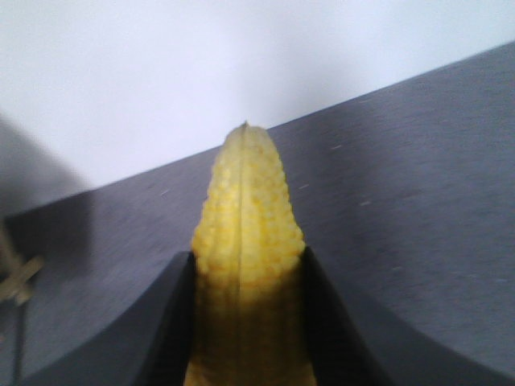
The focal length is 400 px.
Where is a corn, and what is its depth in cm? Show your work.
Location: (247, 243)
Edges: (194, 254), (300, 254)
Size in pixels = 300 - 194 = 106 px
True size ≈ 3.0 cm
Depth = focal length × true size / size in pixels = 400 × 3.0 / 106 = 11.3 cm
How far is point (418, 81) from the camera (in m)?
0.52
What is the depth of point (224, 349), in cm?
10.1
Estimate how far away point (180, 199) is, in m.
0.57
